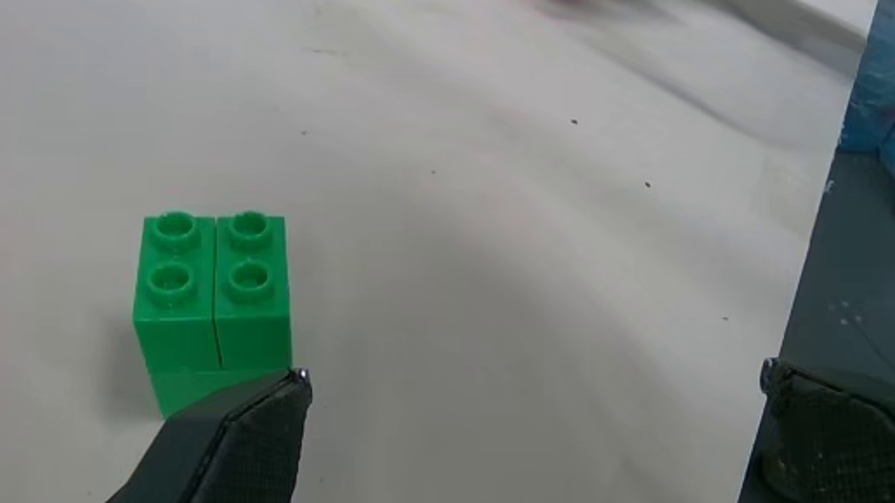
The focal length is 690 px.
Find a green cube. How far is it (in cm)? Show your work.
Location: (254, 278)
Edge pixels: (215, 291), (288, 291)
Apparent span = 288 - 215 = 73 px
True span ≈ 1.5 cm
Depth = focal length · true span / apparent span = 690 · 1.5 / 73 = 14.2 cm
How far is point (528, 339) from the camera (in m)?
0.199
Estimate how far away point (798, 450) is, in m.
0.092
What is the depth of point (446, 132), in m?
0.254
